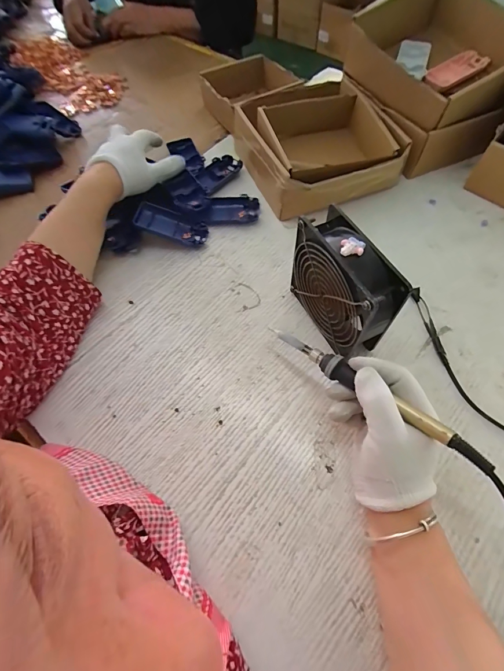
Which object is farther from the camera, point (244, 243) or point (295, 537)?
point (244, 243)

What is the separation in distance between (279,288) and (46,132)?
1.415 ft

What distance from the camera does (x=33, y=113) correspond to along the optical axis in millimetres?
502

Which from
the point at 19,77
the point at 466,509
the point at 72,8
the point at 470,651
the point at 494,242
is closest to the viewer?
the point at 470,651

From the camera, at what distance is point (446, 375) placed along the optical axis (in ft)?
1.18

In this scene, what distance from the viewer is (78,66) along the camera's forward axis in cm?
62.0

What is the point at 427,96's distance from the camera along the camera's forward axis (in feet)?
1.64

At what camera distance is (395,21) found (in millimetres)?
522

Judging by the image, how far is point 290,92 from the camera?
1.786 feet

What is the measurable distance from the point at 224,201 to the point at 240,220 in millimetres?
39

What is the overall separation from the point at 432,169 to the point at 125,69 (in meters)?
0.59

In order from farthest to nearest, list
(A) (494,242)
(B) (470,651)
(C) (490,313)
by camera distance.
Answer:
(A) (494,242)
(C) (490,313)
(B) (470,651)

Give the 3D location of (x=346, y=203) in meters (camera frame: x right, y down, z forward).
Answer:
(0.142, -0.199, 0.500)

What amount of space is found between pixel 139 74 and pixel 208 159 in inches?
11.90

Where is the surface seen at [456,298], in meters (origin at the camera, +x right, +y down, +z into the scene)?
(0.254, -0.046, 0.413)

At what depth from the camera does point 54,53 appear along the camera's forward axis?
0.60 metres

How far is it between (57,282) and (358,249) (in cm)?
30.7

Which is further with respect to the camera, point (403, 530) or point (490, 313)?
point (490, 313)

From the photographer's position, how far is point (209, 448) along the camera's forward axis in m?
0.33

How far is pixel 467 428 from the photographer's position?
334mm

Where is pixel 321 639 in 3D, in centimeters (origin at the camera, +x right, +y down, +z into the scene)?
(5.5, 24.0, 26.2)

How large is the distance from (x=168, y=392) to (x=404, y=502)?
0.794 ft
